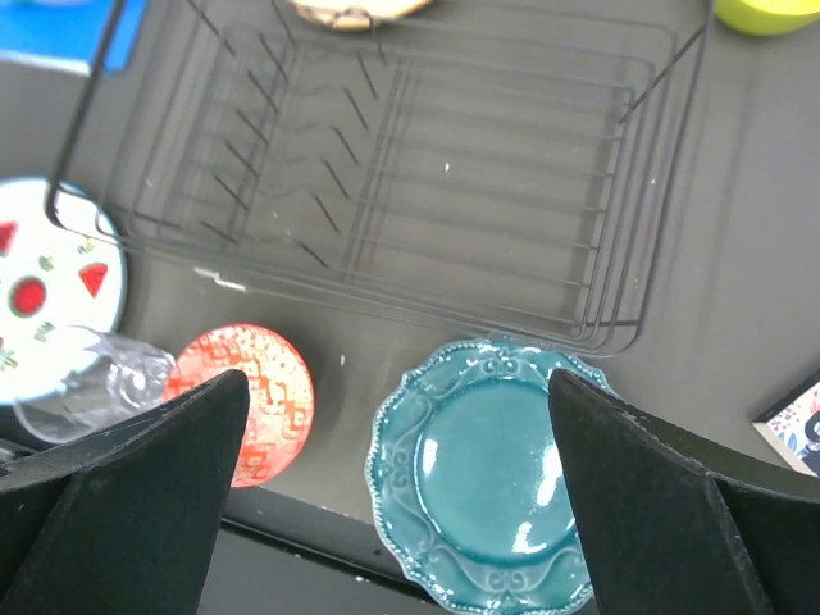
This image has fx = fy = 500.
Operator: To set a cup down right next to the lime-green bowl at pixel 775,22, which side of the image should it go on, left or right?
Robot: right
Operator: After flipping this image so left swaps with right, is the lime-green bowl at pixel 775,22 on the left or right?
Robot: left
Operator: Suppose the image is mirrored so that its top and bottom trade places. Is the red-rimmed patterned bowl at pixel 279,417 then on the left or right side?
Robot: left
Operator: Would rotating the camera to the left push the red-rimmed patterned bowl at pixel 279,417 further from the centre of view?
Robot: no
